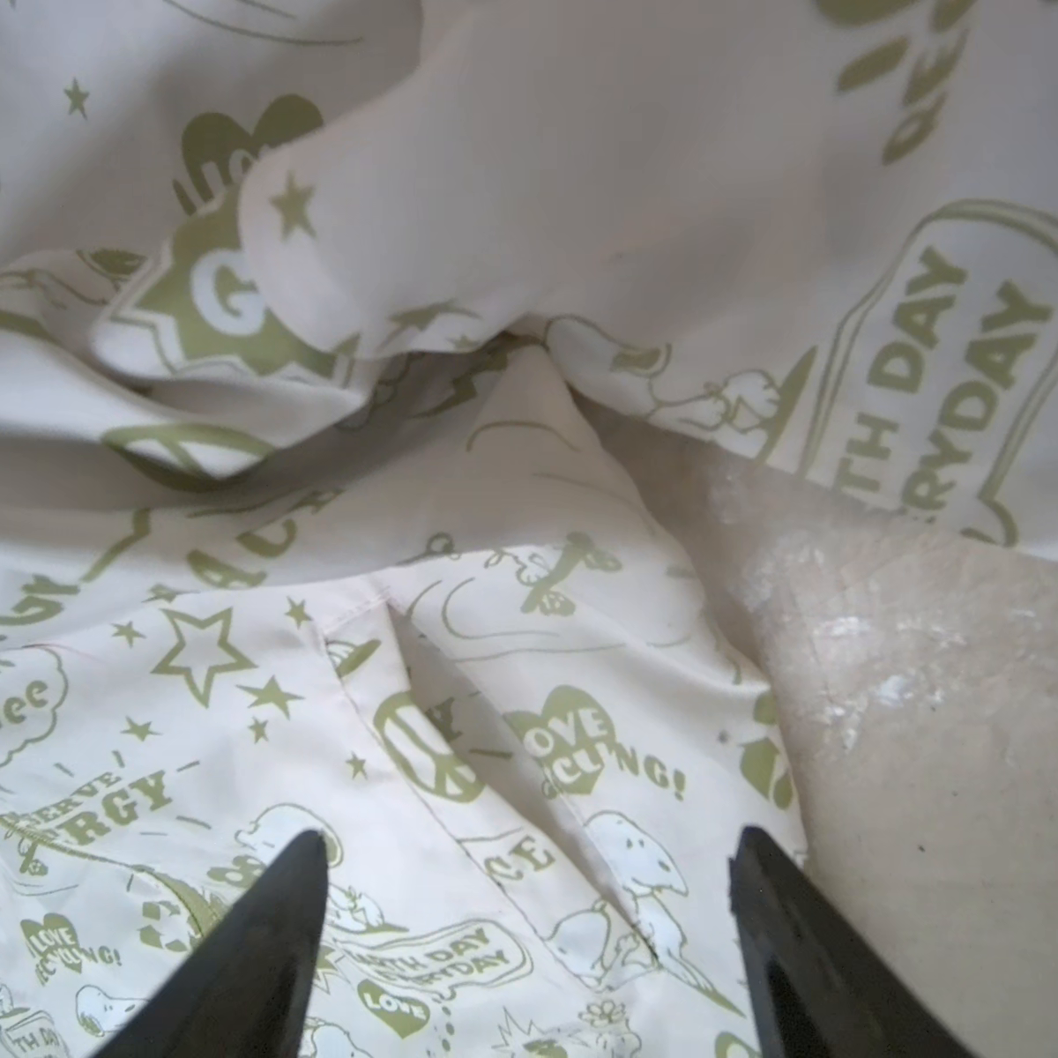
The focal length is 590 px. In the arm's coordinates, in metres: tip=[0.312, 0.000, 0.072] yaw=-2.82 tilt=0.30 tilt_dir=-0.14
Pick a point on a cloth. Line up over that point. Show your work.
Cloth: pixel (208, 270)
Where the gripper would land: (587, 675)
Offset right in the picture ≈ -0.041 m
Offset up in the picture ≈ 0.083 m
Picture right, in the arm's axes = (cos(yaw), sin(yaw)) = (cos(-2.82), sin(-2.82)) = (-0.949, -0.316)
Picture up, in the arm's axes = (-sin(yaw), cos(yaw)) = (0.316, -0.949)
Move = offset right × picture right + offset up × picture up = -0.041 × (-0.949, -0.316) + 0.083 × (0.316, -0.949) = (0.065, -0.066) m
Goal = tip + move = (0.312, 0.000) + (0.065, -0.066) = (0.377, -0.066) m
Length of the move = √(0.065² + (-0.066)²) = 0.093 m
Lined up before the move (within 0.02 m)? 0.093 ≥ 0.02, so no
